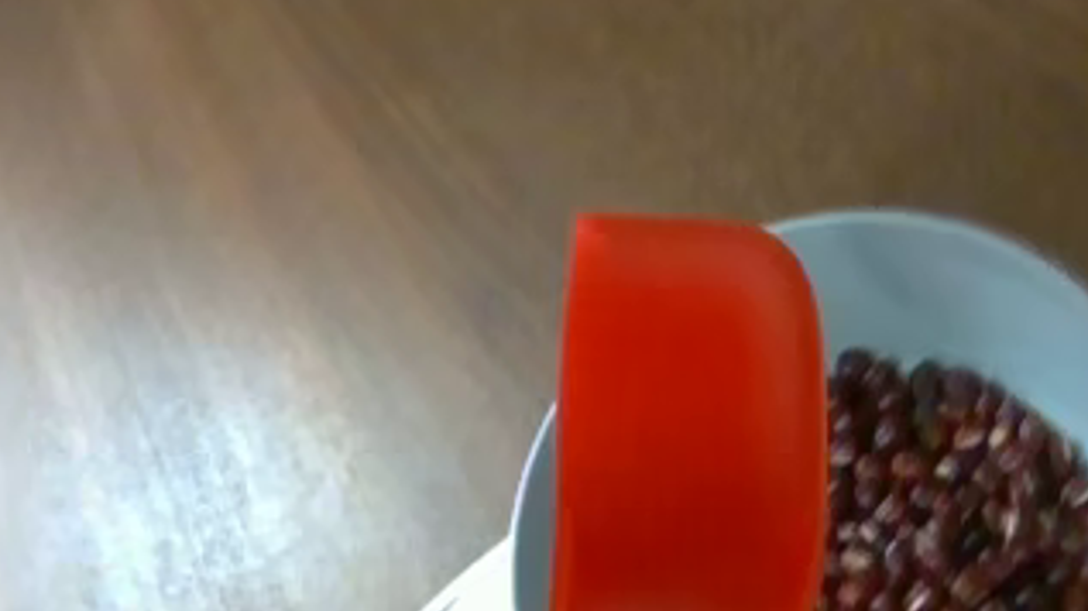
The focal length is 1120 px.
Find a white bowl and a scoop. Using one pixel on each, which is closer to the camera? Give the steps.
White bowl: at (931, 290), depth ~ 21.2 cm
Scoop: at (695, 393), depth ~ 11.1 cm
Depths: 11.1 < 21.2
Closer to the camera: scoop
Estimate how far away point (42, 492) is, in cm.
45.3
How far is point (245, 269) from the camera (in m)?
0.44
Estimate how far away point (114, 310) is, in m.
0.47
